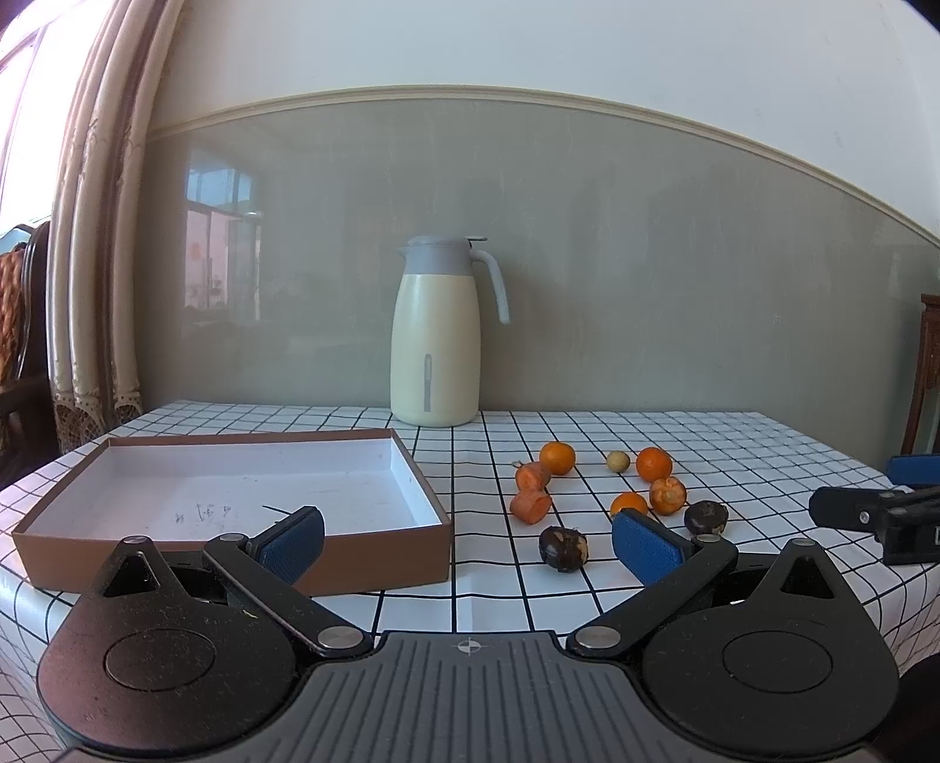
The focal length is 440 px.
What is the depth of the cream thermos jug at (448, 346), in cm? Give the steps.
Real size ≈ 27.2 cm
Edge pixels: (445, 427), (454, 237)
Size in the image = √((454 - 445)² + (427 - 237)²) = 190 px
Depth = focal length · real size / size in the image = 440 · 27.2 / 190 = 63.0 cm
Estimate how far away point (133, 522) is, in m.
0.294
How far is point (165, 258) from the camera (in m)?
0.661
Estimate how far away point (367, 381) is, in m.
0.730
